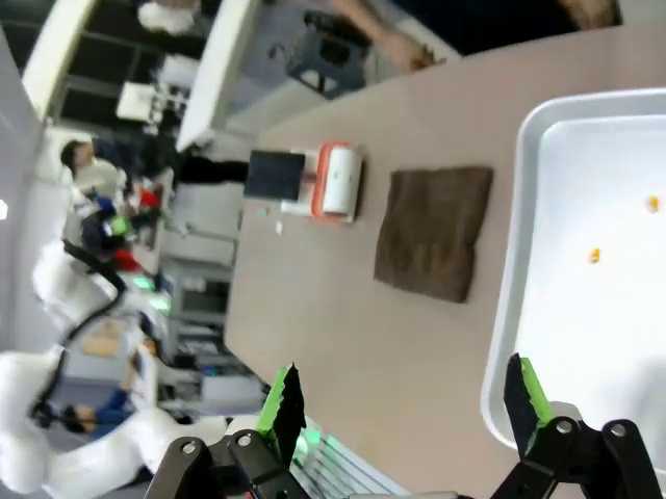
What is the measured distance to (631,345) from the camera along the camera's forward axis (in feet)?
0.83

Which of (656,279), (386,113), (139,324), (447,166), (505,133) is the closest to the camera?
(656,279)

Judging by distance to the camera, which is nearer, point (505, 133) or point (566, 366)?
point (566, 366)

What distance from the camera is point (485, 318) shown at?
1.268 feet

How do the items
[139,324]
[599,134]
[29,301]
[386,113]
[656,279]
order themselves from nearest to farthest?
[656,279], [599,134], [386,113], [139,324], [29,301]

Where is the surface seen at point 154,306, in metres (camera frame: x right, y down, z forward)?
(-0.993, 0.261, 2.022)

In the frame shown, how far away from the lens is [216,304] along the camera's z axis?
7.920 ft

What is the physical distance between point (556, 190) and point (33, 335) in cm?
610.5

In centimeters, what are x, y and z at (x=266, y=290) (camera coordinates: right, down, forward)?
(-12.9, 6.4, 80.3)

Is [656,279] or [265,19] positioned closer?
[656,279]

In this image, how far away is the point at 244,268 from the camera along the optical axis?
920 millimetres

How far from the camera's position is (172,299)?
2.03m

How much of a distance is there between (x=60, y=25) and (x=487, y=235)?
640.2 centimetres

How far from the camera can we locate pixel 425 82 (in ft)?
1.66

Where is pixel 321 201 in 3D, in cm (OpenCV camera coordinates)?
(-1.0, -9.0, 57.0)

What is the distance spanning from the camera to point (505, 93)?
0.39 metres

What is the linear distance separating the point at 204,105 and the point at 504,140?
1.60 m

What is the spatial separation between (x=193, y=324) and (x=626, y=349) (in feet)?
7.35

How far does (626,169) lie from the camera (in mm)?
272

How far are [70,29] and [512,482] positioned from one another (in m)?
6.50

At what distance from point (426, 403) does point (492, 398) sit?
0.365ft

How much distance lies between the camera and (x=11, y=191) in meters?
3.57
